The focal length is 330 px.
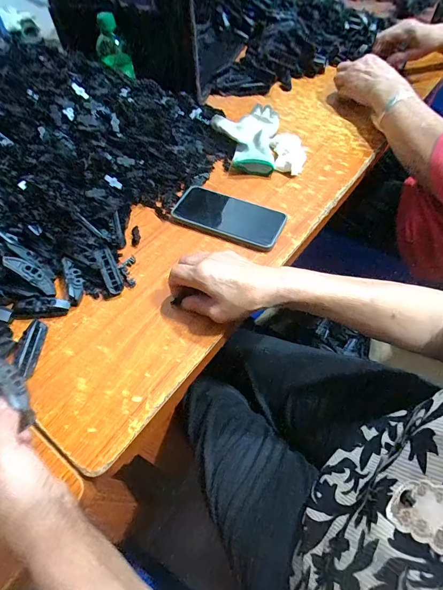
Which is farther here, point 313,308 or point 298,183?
point 298,183

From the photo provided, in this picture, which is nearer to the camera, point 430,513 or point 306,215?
point 430,513

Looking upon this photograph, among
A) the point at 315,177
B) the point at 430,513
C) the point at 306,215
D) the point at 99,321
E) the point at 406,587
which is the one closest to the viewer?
the point at 406,587

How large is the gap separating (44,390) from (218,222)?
1.014 feet

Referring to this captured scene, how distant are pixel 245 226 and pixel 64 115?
306 mm

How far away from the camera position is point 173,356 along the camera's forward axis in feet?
1.264

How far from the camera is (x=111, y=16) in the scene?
1.922 ft

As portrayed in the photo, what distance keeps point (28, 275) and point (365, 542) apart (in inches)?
17.20

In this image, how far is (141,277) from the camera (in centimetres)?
45.1

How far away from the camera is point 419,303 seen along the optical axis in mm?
356

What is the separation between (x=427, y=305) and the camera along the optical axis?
13.95 inches

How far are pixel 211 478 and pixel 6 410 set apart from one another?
27.6cm

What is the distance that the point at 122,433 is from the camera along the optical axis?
0.338 m

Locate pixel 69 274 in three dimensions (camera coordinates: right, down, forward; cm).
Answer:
(-19.9, -2.7, 43.5)

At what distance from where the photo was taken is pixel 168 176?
55.1cm

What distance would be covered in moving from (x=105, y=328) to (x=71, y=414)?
0.343ft

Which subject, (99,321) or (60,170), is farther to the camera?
(60,170)

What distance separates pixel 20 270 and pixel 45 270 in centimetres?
3.5

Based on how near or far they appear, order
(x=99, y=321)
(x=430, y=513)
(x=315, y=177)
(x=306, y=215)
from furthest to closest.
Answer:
(x=315, y=177), (x=306, y=215), (x=99, y=321), (x=430, y=513)

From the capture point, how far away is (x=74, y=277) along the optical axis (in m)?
0.434

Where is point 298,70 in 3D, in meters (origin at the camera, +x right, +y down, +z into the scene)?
(0.176, -0.515, 0.763)

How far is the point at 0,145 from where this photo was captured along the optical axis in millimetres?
449

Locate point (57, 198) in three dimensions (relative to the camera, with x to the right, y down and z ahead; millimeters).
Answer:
(-225, -132, 456)
